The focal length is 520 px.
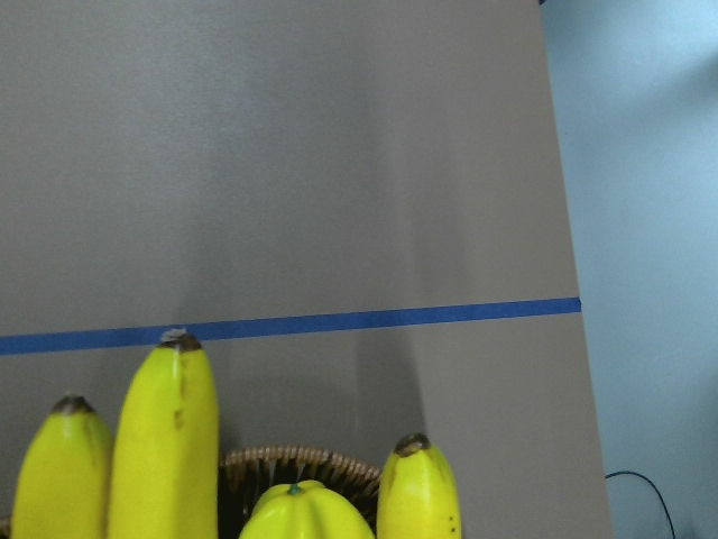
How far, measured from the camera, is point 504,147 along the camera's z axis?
35.9 centimetres

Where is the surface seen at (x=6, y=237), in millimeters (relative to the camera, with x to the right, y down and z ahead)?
(-194, -17, 284)

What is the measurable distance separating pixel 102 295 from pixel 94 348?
0.029 metres

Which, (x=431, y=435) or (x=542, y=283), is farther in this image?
(x=542, y=283)

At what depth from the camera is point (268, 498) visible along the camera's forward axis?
224mm

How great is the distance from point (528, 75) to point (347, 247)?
189 mm

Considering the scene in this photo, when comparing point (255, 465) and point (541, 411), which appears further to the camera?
point (541, 411)

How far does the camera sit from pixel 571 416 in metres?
0.333

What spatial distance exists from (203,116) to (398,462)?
23.3cm

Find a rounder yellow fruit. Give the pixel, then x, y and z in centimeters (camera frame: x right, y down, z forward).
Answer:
[303, 514], at (-2.2, 9.5, 20.0)

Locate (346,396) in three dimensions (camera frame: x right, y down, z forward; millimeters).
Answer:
(-8, 76, 305)

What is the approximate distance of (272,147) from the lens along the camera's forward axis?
325 mm

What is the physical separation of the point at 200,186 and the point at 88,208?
0.063 m

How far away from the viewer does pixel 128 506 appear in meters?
0.190

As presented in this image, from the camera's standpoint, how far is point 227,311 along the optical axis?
30.0 cm

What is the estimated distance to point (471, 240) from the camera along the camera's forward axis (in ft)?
1.120

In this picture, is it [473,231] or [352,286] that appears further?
[473,231]

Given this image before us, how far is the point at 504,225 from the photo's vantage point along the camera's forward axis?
34.8 centimetres
